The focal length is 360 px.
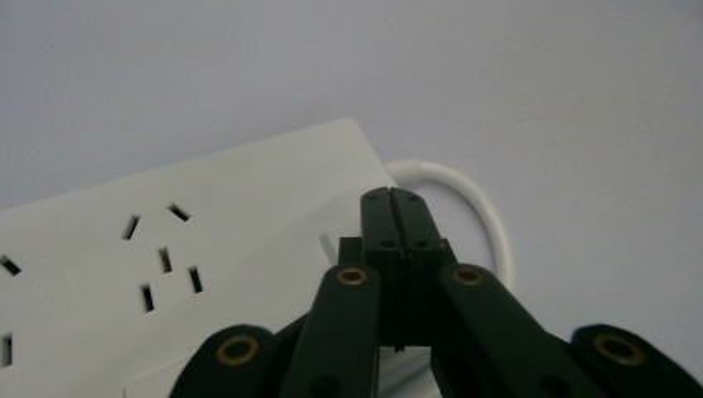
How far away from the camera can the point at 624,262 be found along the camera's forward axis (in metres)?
0.142

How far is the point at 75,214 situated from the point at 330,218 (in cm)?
7.5

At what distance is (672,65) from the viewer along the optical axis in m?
0.221

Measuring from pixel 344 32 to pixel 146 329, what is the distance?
0.179m

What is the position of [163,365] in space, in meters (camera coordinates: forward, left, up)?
(0.086, 0.045, -0.041)

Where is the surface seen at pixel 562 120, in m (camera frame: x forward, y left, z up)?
(0.184, -0.110, 0.040)

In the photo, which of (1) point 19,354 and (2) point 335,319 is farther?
(1) point 19,354

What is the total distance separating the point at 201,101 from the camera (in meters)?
0.165

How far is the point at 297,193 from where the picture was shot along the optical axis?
117 millimetres

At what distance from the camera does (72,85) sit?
0.534 ft

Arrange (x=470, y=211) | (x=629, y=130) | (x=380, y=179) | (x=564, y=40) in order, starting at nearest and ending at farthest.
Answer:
1. (x=380, y=179)
2. (x=470, y=211)
3. (x=629, y=130)
4. (x=564, y=40)

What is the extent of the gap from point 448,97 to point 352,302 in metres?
0.148

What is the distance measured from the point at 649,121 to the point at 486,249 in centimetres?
13.2

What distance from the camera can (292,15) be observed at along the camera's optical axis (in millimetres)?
209

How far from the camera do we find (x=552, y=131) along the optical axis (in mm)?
178

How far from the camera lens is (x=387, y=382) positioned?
85 millimetres

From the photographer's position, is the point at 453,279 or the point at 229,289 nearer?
the point at 453,279

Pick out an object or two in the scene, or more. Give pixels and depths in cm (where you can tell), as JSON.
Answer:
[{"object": "cord", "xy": [481, 206]}, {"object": "strip", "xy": [183, 249], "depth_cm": 10.2}]
